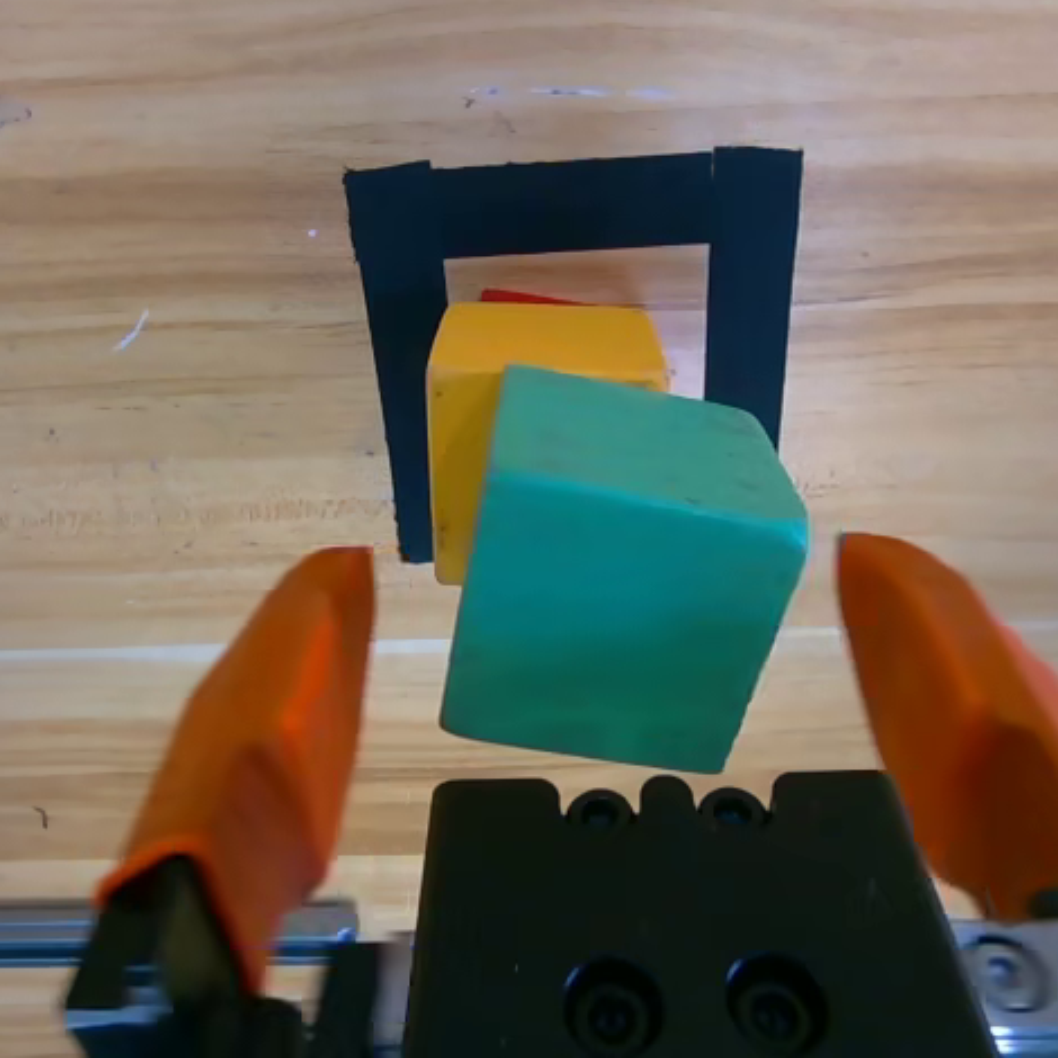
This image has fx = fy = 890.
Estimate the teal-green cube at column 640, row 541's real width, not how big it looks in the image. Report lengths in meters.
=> about 0.039 meters
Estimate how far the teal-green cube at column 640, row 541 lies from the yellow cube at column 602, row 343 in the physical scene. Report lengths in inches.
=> about 2.2 inches
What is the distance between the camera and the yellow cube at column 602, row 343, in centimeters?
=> about 15.0 centimeters
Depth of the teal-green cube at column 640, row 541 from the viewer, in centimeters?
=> about 10.4 centimeters
